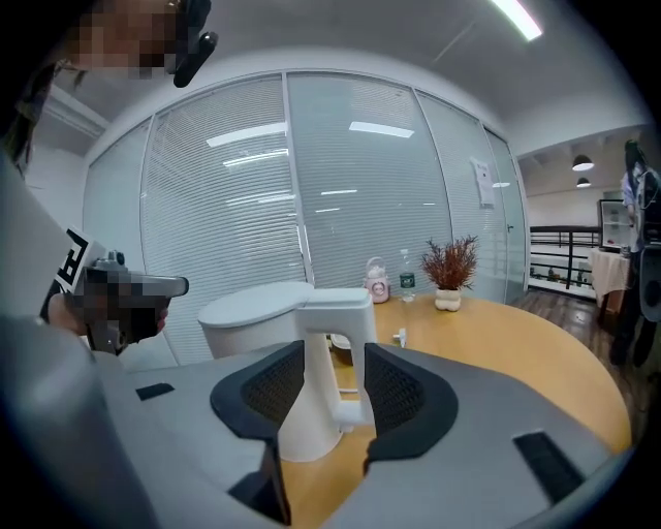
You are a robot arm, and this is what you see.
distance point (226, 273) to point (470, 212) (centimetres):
184.8
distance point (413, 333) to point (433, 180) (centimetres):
109.8
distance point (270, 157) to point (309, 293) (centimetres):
93.1
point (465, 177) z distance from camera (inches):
39.4
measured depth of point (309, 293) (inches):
5.5
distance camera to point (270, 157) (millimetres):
742
